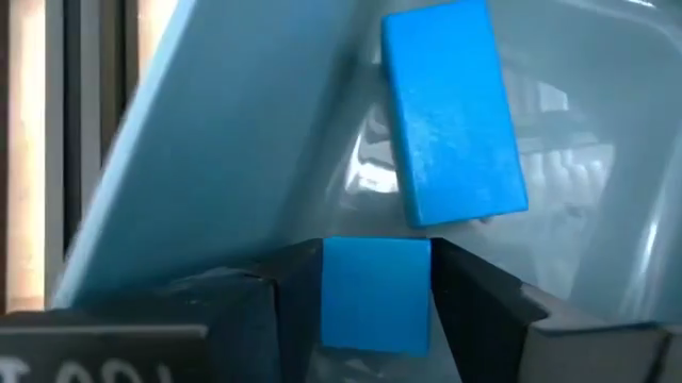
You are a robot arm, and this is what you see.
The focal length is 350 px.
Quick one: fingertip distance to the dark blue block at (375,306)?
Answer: about 1.8 cm
